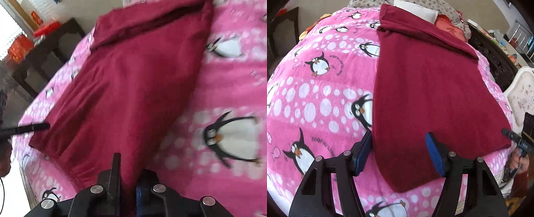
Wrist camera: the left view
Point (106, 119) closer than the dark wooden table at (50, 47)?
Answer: Yes.
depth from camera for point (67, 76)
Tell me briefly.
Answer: Depth: 17.7 in.
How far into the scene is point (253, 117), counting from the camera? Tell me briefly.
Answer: Maybe 4.0 in.
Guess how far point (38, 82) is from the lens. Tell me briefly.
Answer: Somewhere near 79.5 in.
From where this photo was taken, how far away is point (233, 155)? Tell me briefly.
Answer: 3.8 in.
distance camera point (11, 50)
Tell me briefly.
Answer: 59.4 in or so.
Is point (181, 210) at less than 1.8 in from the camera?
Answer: No.
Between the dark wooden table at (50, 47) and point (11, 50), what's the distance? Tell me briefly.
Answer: About 25.6 in apart.
